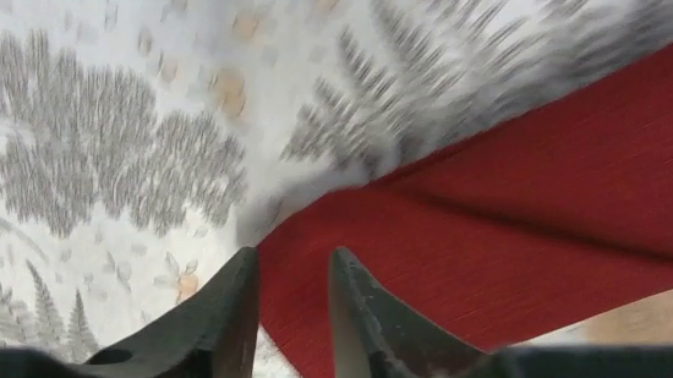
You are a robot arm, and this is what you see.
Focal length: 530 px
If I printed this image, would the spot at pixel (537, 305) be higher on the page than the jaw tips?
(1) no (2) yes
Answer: (1) no
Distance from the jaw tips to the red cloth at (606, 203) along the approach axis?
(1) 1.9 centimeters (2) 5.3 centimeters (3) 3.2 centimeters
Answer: (3) 3.2 centimeters
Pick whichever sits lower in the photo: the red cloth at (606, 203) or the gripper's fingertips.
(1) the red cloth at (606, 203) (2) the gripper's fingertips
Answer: (2) the gripper's fingertips
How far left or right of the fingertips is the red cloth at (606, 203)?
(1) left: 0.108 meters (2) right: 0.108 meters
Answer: (2) right: 0.108 meters
